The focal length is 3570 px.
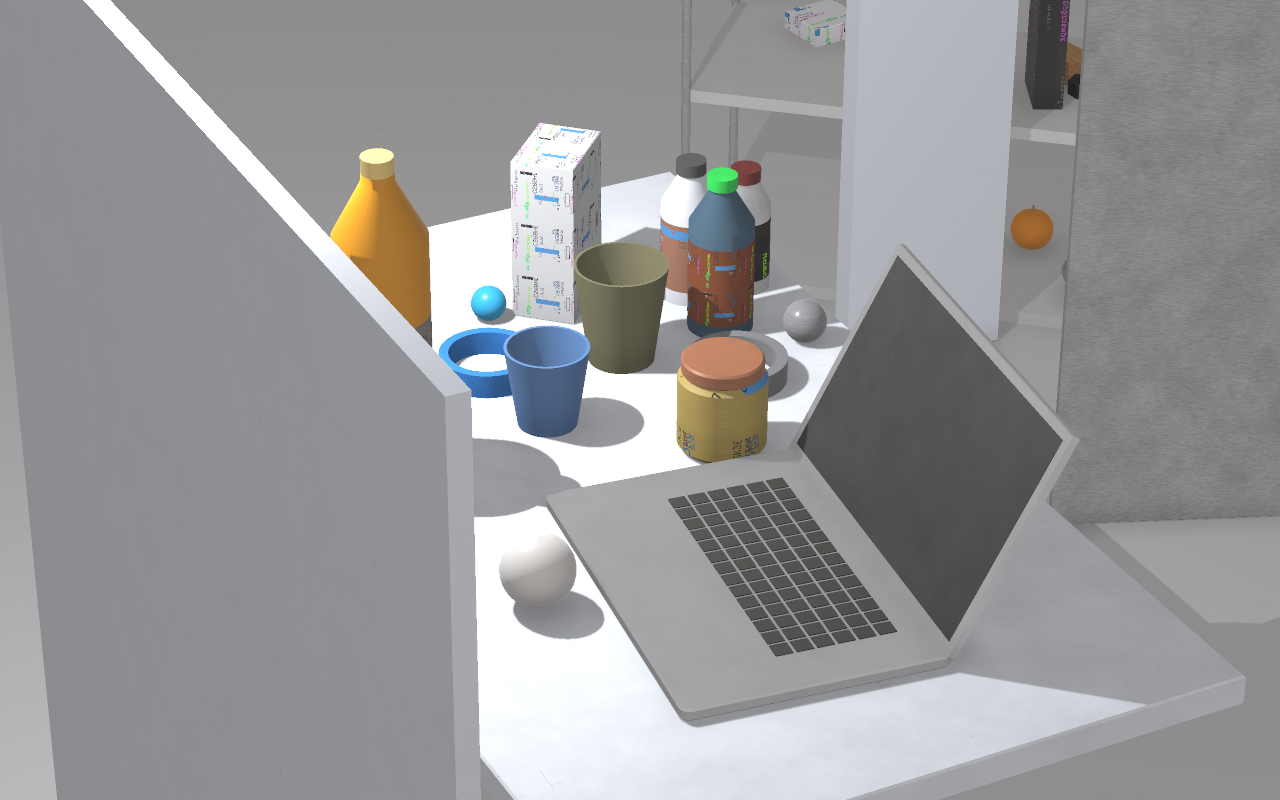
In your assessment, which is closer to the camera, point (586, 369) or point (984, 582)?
point (984, 582)

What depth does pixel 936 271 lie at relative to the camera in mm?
4802

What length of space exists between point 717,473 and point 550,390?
0.176m

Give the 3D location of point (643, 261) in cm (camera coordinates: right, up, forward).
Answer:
(0.3, 13.4, 344.7)

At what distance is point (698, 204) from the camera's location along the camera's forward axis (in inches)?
136.03

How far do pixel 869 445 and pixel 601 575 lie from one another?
0.273 metres

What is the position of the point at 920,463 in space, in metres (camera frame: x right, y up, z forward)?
(0.244, -0.055, 3.108)

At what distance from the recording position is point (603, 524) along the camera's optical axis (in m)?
3.180

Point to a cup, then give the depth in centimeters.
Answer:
(547, 378), 328.7 centimeters

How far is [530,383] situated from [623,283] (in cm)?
21.2

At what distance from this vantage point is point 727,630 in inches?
119.53

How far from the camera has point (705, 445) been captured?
10.751 feet

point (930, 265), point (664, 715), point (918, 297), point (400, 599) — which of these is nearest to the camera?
point (400, 599)

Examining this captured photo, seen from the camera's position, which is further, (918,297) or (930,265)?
(930,265)

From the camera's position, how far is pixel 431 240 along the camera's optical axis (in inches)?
144.41

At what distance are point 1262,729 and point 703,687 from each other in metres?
1.353

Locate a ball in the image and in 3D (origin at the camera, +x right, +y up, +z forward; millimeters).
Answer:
[488,303], at (-149, 95, 3500)

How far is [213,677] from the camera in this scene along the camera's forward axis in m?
3.162

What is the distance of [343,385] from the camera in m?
2.657
